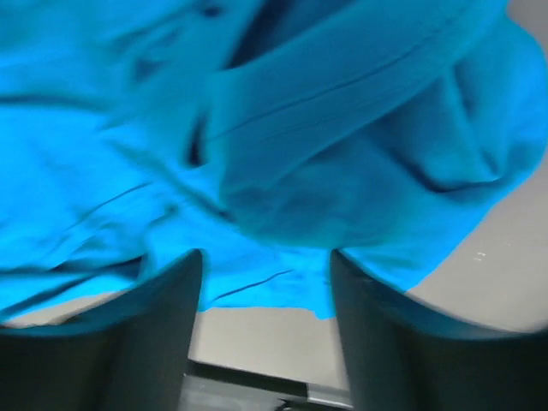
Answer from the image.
the blue cloth at (364, 140) left or right of hand = right
